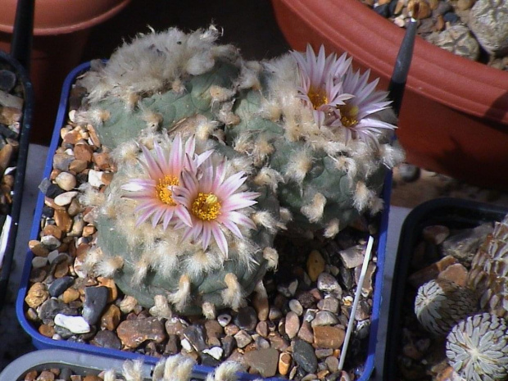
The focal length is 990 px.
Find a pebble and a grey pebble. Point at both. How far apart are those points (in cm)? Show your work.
Pebble: at (140, 331), depth ≈ 37.7 cm
Grey pebble: at (94, 303), depth ≈ 37.9 cm
Gap across the image ≈ 2.1 cm
Depth gap = 37.9 - 37.7 = 0.2 cm
Distance = √(gap across the image² + depth gap²) = √(2.1² + 0.2²) = 2.1 cm
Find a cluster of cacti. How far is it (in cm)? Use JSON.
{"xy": [254, 147], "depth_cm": 36.0}
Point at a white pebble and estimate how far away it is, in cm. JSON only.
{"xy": [72, 324], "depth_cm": 37.5}
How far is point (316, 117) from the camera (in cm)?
35.6
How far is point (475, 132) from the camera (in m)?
0.487
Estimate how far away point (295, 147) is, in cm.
36.3
